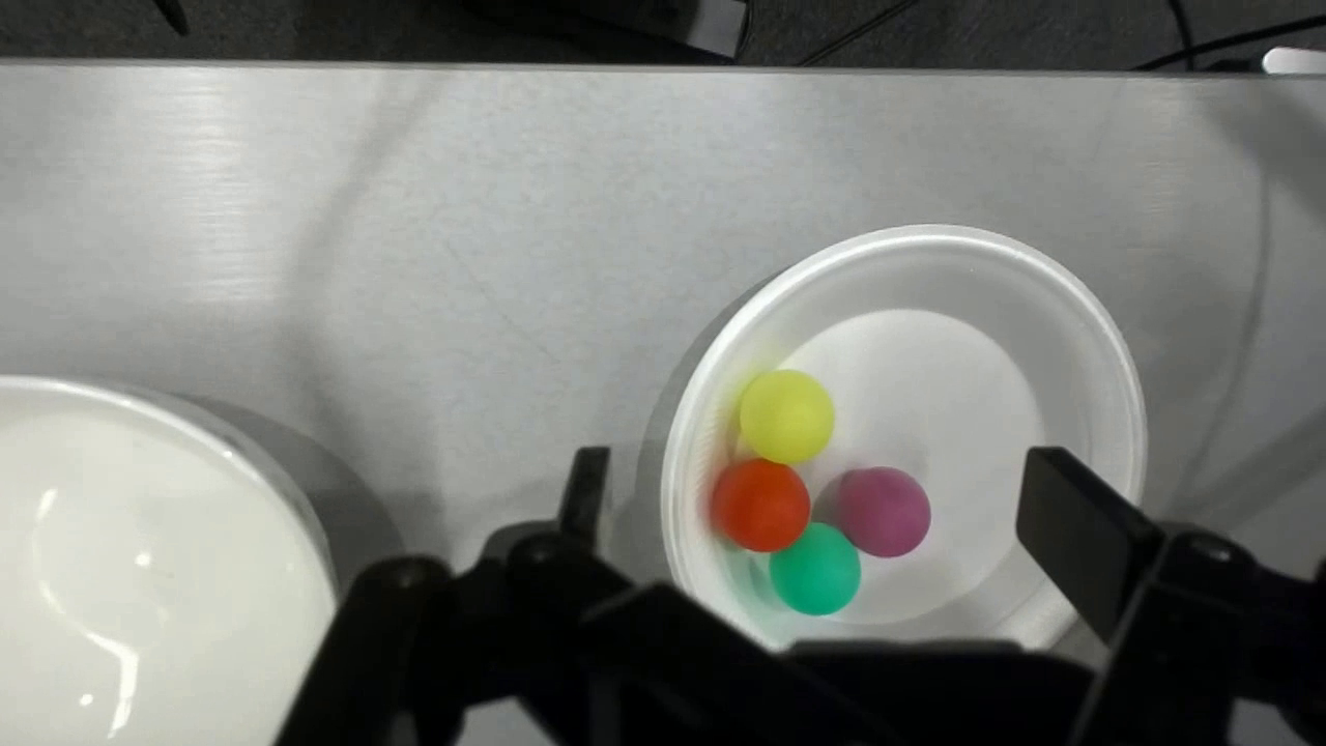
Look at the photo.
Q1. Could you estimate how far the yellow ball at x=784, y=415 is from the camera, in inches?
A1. around 12.0 inches

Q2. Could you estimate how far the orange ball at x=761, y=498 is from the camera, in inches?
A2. around 12.0 inches

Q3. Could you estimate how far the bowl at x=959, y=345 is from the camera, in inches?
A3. around 13.7 inches

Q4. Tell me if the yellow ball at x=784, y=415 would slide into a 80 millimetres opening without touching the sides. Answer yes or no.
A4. yes

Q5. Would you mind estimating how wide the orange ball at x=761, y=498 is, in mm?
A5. around 41 millimetres

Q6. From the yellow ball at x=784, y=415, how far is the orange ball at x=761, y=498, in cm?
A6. around 3.4 centimetres

